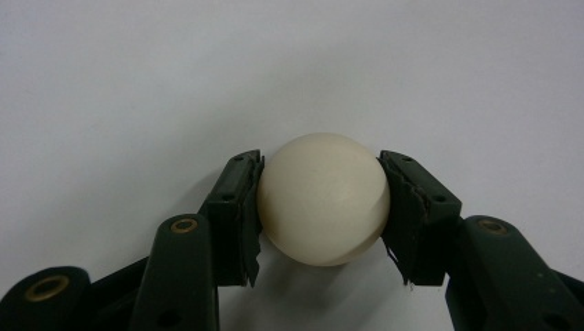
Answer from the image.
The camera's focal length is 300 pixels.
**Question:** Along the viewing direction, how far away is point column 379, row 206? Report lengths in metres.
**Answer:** Roughly 0.072 metres.

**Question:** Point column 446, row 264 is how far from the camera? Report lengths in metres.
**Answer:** Roughly 0.068 metres.

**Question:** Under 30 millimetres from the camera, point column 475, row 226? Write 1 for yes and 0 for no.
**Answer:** 0

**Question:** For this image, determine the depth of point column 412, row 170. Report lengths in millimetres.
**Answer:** Roughly 79 millimetres.

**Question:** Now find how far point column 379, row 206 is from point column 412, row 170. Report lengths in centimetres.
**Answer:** Roughly 1.6 centimetres.

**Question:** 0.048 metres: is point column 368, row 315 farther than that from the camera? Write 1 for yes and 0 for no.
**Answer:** 1

